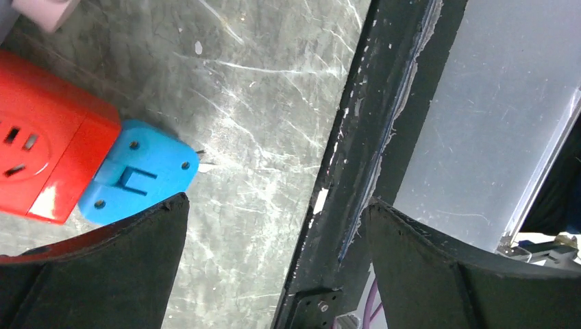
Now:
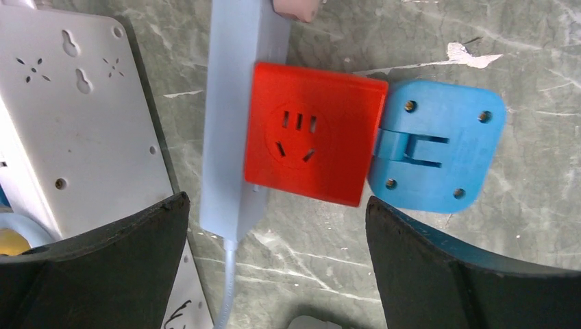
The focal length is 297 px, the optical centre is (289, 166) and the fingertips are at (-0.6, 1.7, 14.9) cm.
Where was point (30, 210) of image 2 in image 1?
out of view
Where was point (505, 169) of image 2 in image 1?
[210, 243]
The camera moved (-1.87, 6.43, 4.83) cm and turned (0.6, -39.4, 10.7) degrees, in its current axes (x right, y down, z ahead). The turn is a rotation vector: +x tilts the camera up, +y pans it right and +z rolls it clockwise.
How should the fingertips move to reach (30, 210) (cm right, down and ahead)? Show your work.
In image 1: out of view, so can't triangulate
Estimated depth ~ 14.0 cm
Right of the camera ~ -12.4 cm
Down from the camera ~ 2.1 cm
From the fingertips = (right, down, depth) - fingertips = (-12.4, 2.1, 14.0) - (-0.6, 1.7, 14.9) = (-11.8, 0.4, -0.9) cm
Between the fingers? no
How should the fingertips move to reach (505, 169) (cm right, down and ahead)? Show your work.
In image 1: (210, 243)
Lens distortion: small
Corrected for the turn = (210, 243) rotated by (-0.6, 39.4, -10.7) degrees = (442, 246)
Shift in y = 246 - 169 = 77 px
Pixels from centre = 246 - 166 = 80 px
Depth = (focal length * move down - pixels from centre * move ahead) / shift = (297 * 6.43 - 80 * 4.83) / 77 = (1909.71 - 386.4) / 77 = 1523.31 / 77 = 19.8 cm
Right of the camera ~ 14.6 cm
Down from the camera ~ 0.2 cm
From the fingertips = (right, down, depth) - fingertips = (14.6, 0.2, 19.8) - (-0.6, 1.7, 14.9) = (15.2, -1.5, 4.9) cm
Between the fingers? no
